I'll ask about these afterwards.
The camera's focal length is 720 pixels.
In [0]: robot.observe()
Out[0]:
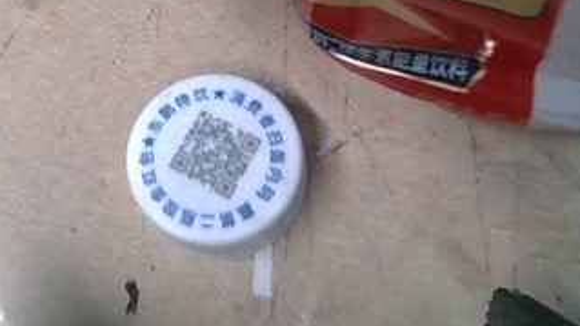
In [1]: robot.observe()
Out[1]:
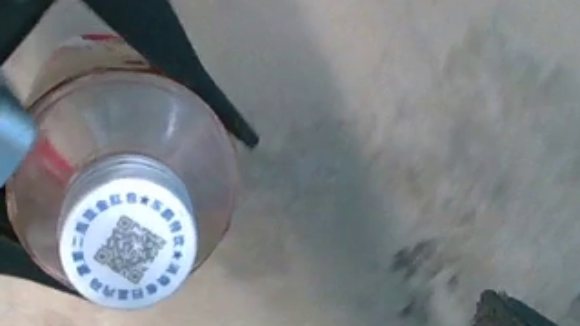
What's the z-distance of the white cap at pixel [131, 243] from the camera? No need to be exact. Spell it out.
fifteen centimetres

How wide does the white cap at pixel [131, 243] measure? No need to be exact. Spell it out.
three centimetres

